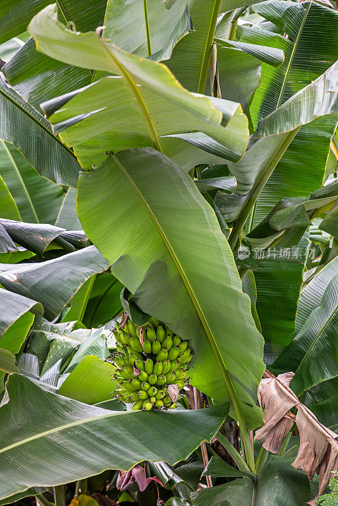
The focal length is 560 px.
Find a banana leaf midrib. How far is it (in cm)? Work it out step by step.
Pixel: (188, 290)
Endpoints: (114, 157), (238, 408)
Span in pixels = sqrt((238 - 114)^2 + (408 - 157)^2) = 280 px
Actual span: about 133.4 cm
Depth = focal length * actual span / span in pixels = 560 * 133.4 / 280 = 266.8 cm
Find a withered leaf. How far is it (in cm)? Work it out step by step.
Pixel: (275, 410)
Endpoints: (271, 452), (279, 374)
Span in pixels = sqrt((279 - 271)^2 + (452 - 374)^2) = 78 px
Actual span: about 35.6 cm
Depth = focal length * actual span / span in pixels = 560 * 35.6 / 78 = 255.6 cm
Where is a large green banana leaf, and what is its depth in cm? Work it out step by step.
Pixel: (176, 265)
Endpoints: (109, 157), (256, 421)
Span in pixels = sqrt((256 - 109)^2 + (421 - 157)^2) = 302 px
Actual span: about 127.8 cm
Depth = focal length * actual span / span in pixels = 560 * 127.8 / 302 = 237.0 cm
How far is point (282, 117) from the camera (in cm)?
235.0
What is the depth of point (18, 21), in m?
2.74
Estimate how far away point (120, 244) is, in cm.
235.4
